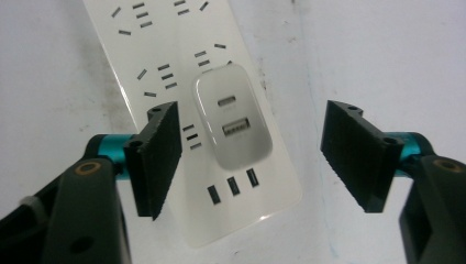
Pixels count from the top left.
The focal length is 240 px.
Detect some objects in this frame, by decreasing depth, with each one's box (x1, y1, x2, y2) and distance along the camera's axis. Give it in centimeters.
white usb charger: [193, 64, 273, 170], 15.8 cm
white power strip: [85, 0, 301, 246], 15.3 cm

